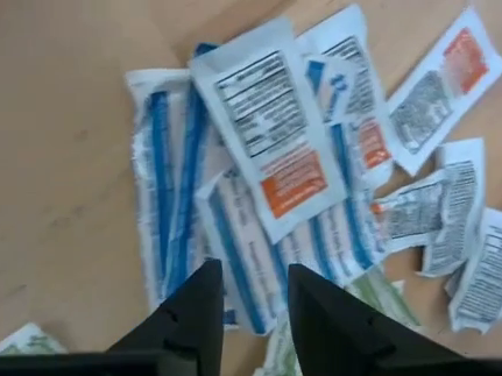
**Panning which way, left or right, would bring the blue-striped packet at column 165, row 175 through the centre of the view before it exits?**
left

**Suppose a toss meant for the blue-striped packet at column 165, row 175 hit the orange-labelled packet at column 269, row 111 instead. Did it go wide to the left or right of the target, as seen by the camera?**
right

